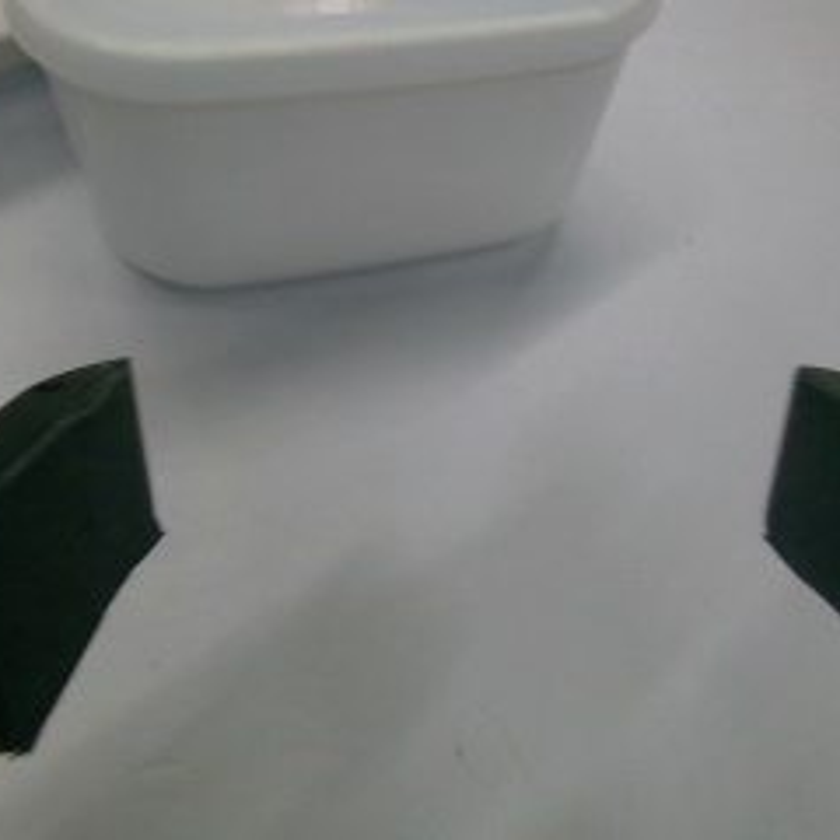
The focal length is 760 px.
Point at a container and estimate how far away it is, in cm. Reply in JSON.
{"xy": [313, 134], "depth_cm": 14.2}
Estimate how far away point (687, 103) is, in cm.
23.4
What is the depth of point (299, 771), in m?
0.12
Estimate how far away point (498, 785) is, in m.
0.12
